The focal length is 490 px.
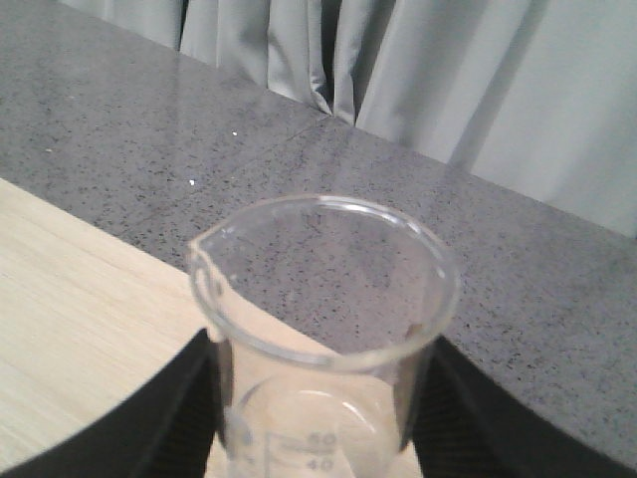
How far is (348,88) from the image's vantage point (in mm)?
498

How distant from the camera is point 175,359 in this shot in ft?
0.32

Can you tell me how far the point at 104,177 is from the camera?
31.1 centimetres

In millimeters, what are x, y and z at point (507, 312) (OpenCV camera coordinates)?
(113, 51, 300)

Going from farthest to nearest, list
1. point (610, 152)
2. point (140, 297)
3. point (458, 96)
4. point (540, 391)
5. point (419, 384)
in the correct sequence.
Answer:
point (458, 96)
point (610, 152)
point (540, 391)
point (140, 297)
point (419, 384)

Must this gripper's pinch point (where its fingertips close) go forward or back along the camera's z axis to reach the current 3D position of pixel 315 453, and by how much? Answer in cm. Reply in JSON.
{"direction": "back", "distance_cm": 3.4}

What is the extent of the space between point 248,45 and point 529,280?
0.38 meters

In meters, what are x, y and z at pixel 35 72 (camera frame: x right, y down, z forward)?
(-0.243, -0.132, 0.417)

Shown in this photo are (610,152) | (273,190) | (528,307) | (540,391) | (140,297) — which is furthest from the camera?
(610,152)

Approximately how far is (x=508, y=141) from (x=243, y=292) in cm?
43.2

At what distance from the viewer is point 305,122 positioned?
0.48 m

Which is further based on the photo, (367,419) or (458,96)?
(458,96)

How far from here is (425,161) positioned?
1.579 ft

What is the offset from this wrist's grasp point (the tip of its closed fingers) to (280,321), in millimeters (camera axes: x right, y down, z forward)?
(-13, -5, 22)

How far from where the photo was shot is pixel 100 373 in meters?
0.17

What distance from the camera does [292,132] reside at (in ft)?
1.49

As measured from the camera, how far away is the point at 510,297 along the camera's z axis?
0.32 metres

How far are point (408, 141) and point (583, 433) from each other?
13.33 inches

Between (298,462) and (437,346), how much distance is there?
0.125 feet

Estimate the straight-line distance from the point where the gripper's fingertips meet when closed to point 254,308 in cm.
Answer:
2.5

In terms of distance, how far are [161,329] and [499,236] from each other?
27.9 cm

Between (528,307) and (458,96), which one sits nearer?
(528,307)

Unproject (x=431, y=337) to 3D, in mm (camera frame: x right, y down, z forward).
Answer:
(24, 24, 109)

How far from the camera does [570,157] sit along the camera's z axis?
44.6 cm

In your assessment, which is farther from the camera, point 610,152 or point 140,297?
point 610,152

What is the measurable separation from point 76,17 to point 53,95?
0.797 feet

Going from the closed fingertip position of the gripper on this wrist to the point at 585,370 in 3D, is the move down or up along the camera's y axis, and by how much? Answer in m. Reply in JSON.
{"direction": "down", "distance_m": 0.047}
